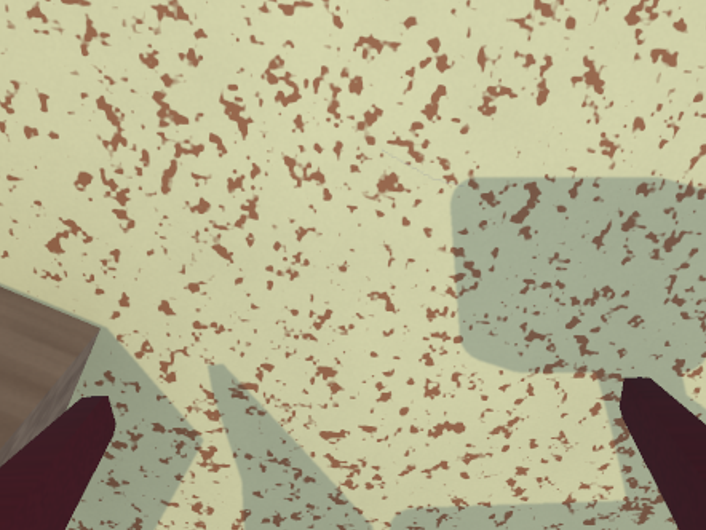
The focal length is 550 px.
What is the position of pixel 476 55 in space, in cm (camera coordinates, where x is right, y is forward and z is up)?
(2.0, 8.4, 3.3)

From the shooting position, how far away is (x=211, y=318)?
0.355ft

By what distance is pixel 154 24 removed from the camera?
0.084m

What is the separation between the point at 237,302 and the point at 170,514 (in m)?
0.059

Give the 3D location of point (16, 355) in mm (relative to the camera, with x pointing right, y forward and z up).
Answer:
(-55, 95, -14)

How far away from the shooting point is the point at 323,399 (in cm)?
11.6

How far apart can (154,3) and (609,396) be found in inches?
4.36

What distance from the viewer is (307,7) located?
8.2 centimetres

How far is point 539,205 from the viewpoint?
3.74 inches

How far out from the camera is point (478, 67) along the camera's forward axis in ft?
0.278

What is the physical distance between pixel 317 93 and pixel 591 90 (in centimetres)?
4.5

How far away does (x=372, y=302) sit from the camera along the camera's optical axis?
105 mm

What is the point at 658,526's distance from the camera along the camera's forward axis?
0.129m

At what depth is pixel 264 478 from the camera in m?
0.126

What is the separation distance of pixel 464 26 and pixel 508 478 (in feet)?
0.313

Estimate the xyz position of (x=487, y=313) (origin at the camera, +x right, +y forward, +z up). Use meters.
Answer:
(0.026, 0.105, -0.009)
